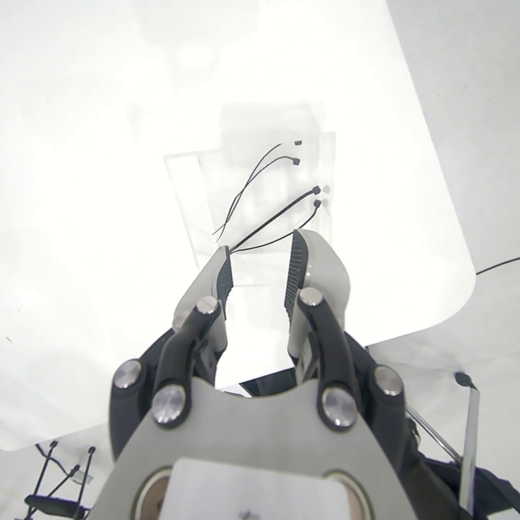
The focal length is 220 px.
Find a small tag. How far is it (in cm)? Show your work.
Position in the image: (207, 493)
Opposite edges: (166, 492), (346, 492)
Apparent span = 346 - 166 = 180 px
Physical span ≈ 3.5 cm
Distance from the camera = focal length · physical span / apparent span = 220 · 3.5 / 180 = 4.3 cm
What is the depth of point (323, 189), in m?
0.165
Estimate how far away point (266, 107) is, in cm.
14.6
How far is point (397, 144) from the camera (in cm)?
14.7
